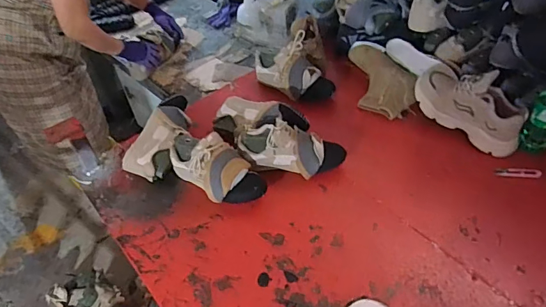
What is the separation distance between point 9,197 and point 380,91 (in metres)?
1.837

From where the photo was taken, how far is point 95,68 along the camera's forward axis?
215.8cm

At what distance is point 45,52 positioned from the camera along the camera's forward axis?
138.0 centimetres

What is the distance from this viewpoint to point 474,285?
84.0 centimetres

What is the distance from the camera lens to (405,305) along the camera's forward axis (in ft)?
2.706

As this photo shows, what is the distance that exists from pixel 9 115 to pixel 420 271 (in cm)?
142.6

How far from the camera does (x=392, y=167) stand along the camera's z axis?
105.4 cm

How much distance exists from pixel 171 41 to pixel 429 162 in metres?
1.083

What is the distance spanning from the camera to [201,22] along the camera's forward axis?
1.873 m

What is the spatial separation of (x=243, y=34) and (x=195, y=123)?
0.667 m

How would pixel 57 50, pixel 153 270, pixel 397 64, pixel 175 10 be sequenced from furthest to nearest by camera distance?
pixel 175 10 > pixel 57 50 > pixel 397 64 > pixel 153 270

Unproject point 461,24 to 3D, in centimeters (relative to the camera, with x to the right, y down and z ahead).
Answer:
(50.9, -34.7, 115.0)

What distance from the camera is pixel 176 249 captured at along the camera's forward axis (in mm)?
962

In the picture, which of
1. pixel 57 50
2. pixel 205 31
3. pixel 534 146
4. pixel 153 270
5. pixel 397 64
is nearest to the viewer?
pixel 153 270

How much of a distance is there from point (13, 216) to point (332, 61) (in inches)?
65.00

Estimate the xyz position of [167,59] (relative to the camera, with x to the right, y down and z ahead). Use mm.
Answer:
(-406, -359, 1636)

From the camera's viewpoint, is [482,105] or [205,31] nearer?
[482,105]

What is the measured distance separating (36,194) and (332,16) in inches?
63.88

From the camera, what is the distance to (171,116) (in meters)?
1.137

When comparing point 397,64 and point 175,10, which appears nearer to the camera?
point 397,64

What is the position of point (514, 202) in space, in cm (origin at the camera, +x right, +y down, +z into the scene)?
(54.3, 11.0, 95.7)

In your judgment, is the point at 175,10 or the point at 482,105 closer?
the point at 482,105

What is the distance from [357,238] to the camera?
0.933 meters
